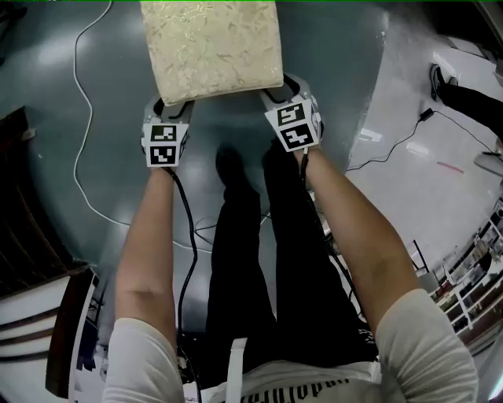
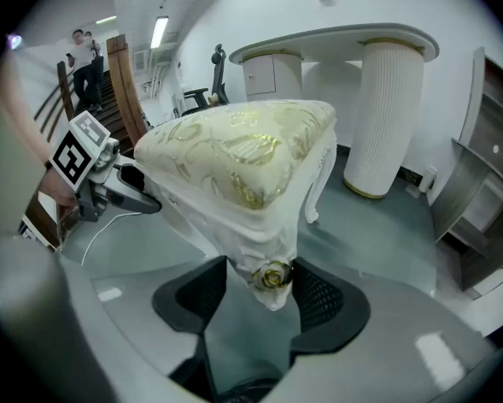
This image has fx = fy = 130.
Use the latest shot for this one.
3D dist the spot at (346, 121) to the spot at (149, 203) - 48.3 inches
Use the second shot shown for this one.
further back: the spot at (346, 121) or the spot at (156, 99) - the spot at (156, 99)
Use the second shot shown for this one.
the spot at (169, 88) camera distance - 125.6 inches
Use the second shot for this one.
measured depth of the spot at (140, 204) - 6.7 inches
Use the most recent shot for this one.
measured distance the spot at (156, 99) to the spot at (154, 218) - 282.1 inches
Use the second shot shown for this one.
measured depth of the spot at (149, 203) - 6.9 inches
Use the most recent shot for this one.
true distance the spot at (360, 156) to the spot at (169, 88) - 225.9 inches
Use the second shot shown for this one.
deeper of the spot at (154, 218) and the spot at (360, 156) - the spot at (154, 218)
